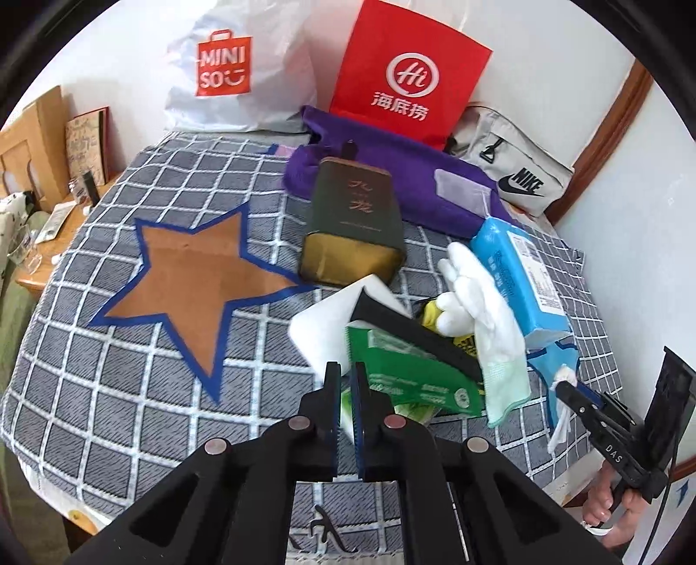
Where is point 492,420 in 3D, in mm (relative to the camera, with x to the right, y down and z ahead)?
(134, 107, 198)

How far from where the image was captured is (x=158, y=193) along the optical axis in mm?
237

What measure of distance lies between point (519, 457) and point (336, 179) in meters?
0.326

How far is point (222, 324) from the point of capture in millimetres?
189

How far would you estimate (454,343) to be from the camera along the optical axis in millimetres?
210

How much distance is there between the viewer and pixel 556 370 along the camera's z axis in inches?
10.35

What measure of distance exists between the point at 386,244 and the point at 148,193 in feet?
0.903

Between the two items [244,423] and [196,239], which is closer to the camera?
[244,423]

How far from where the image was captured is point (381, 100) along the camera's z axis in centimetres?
35.1

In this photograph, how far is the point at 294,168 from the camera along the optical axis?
0.855 feet

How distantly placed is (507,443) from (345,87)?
536 millimetres

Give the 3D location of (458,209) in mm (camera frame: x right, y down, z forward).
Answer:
(181, -146, 375)

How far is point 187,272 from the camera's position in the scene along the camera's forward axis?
202 mm

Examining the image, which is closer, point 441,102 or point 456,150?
point 441,102

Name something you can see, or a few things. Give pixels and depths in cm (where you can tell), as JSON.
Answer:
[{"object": "white glove", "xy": [478, 313], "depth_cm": 19.5}, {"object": "purple towel", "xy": [417, 182], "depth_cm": 38.0}, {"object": "white foam block", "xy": [326, 322], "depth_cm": 17.9}, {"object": "wooden nightstand", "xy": [48, 244]}, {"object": "brown felt star", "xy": [195, 283], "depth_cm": 19.9}, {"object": "green packet", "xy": [413, 378], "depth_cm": 17.3}]

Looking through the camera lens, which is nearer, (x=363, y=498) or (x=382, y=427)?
(x=382, y=427)

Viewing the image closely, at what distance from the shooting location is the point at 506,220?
368mm

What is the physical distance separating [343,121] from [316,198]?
0.283 meters
